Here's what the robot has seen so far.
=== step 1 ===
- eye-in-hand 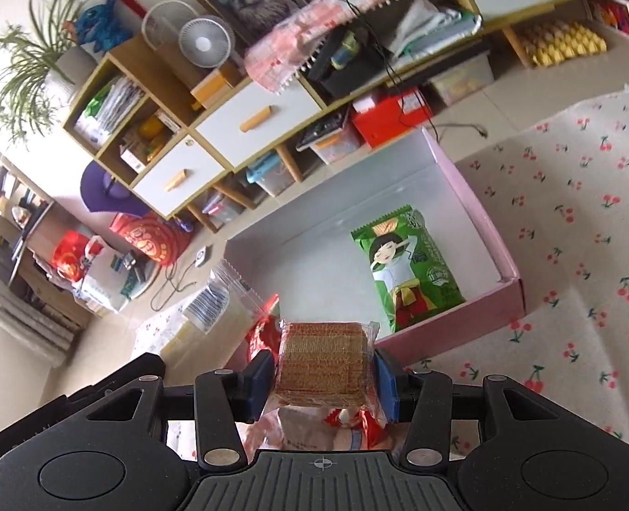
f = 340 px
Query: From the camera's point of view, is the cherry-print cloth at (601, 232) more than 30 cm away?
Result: no
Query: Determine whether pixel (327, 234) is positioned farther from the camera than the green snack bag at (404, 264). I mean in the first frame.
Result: yes
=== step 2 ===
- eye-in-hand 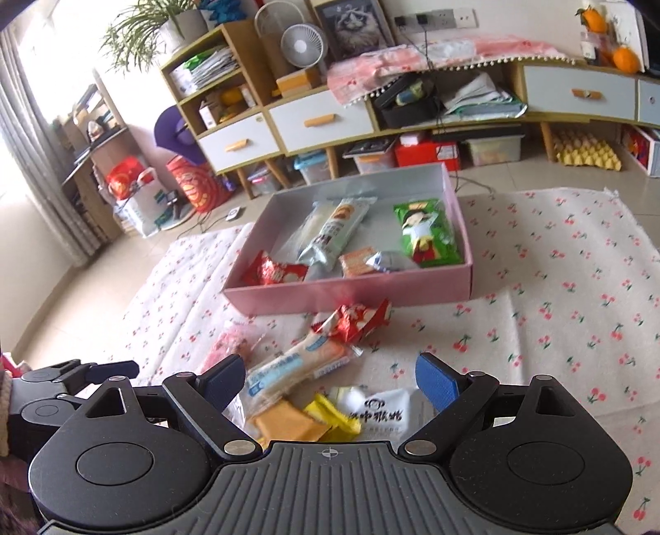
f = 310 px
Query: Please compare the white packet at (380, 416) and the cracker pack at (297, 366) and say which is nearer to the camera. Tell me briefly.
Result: The closer one is the white packet.
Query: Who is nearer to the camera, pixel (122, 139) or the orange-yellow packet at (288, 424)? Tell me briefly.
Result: The orange-yellow packet at (288, 424) is the nearer one.
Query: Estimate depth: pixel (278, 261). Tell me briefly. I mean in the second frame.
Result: Close to 37.9 cm.
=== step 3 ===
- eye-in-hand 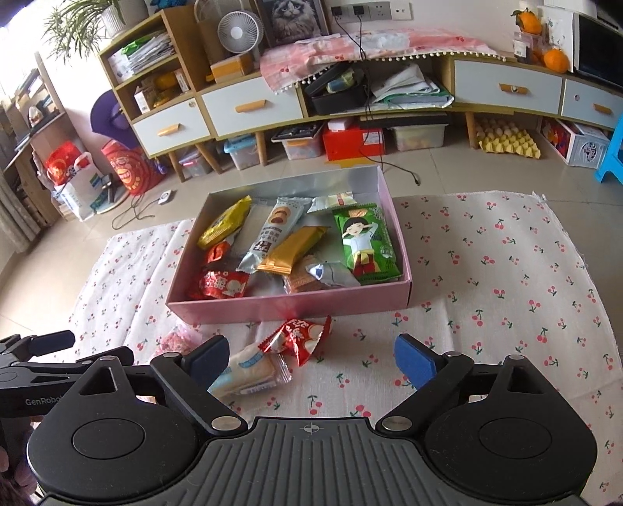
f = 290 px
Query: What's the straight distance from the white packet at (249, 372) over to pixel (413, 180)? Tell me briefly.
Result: 86.6 cm or so.
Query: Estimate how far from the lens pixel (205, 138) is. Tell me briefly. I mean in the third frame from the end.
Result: It's 103.6 cm away.
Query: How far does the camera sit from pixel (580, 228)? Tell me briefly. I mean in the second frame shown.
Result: Around 26.1 cm.
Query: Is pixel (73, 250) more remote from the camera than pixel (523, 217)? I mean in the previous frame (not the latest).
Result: yes
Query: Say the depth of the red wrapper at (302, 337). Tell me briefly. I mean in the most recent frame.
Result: Close to 24.6 cm.
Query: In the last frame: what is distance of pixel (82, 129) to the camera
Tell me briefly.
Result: Somewhere near 124.9 cm.
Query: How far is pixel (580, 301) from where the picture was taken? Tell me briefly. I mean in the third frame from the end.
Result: Somewhere near 16.9 cm.
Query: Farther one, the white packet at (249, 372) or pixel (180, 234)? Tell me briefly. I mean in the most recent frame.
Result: Pixel (180, 234) is further away.
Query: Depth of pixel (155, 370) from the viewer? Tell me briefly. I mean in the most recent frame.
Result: Somewhere near 7.6 cm.
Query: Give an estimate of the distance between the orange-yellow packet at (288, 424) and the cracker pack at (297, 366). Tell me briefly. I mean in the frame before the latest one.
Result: Approximately 6.4 cm.
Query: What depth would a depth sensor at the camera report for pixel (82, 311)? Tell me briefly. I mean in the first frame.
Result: Roughly 203.2 cm from the viewpoint.
